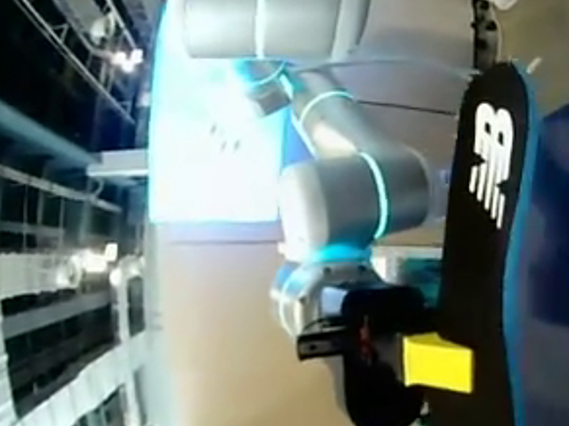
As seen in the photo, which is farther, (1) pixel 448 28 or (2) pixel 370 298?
(1) pixel 448 28

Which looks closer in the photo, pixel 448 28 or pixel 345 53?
pixel 345 53

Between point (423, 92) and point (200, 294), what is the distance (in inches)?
67.79

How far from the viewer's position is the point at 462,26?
2.338 m

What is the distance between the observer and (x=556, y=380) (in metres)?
0.505

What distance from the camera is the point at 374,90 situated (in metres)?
2.238

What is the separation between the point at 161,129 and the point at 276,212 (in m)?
0.679

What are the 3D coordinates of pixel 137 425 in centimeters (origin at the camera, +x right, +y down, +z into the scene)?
(-269.4, 328.0, 601.2)

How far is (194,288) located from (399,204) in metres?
2.058

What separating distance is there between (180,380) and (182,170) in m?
1.281

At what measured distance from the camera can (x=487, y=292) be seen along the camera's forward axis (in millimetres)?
158

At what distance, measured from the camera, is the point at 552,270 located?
55.5 centimetres

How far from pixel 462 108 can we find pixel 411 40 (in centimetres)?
240.8

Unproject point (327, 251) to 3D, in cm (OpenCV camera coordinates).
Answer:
(4.5, 4.0, 43.4)

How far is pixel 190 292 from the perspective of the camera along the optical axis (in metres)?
2.339

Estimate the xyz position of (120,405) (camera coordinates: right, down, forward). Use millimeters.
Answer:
(-2963, 2943, 6045)

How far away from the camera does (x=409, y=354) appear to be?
0.196 meters

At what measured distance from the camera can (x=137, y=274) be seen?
6.442 m

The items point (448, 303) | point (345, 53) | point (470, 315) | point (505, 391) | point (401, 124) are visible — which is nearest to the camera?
point (505, 391)

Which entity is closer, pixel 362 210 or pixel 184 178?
pixel 362 210

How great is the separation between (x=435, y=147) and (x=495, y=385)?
2.305 metres

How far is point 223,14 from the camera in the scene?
324mm

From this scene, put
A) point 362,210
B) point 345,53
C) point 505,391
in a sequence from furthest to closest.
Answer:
point 362,210
point 345,53
point 505,391
